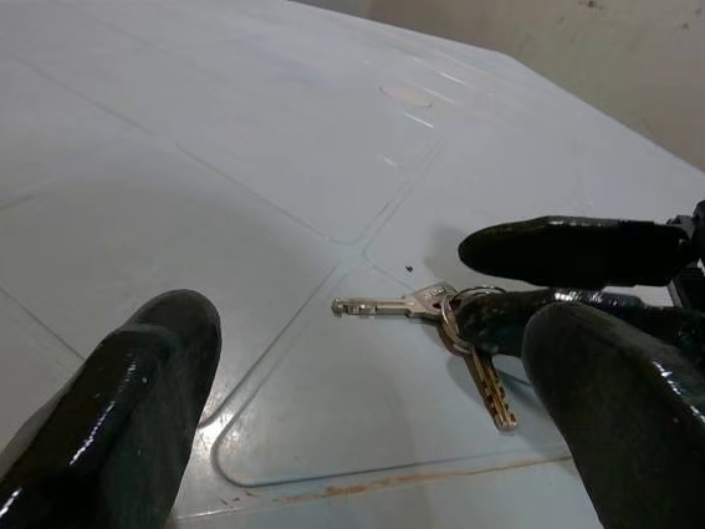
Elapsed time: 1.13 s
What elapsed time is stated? The stated elapsed time is 1.13 s.
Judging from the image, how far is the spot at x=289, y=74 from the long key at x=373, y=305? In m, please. 0.291
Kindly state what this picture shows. The picture shows dark gripper fingers around a pair of keys on a ring, which rest on a pale, glossy surface.
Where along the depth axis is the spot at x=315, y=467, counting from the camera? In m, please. 0.119
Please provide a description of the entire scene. Two metal keys, one silver and one brass-coloured, are joined by a metal ring and lie on a pale, glossy surface with raised or recessed lines. Dark, shiny gripper fingers extend into view from the left and right, with those on the right at the keys. A plain beige area is visible in the upper right corner.
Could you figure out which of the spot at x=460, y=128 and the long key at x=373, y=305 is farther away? spot at x=460, y=128
